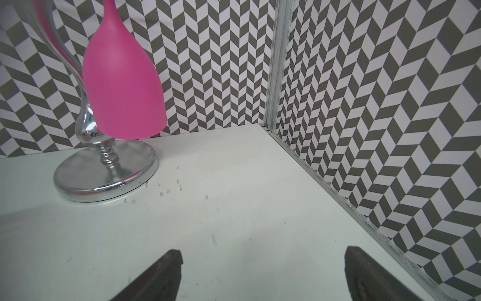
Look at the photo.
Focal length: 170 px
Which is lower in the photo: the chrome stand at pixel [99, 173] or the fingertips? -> the fingertips
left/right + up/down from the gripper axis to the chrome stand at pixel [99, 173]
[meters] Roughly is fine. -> left by 0.27 m, then down by 0.06 m
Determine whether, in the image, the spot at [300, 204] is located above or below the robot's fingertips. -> above
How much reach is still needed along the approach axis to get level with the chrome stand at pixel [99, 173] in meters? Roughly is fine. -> 0.18 m
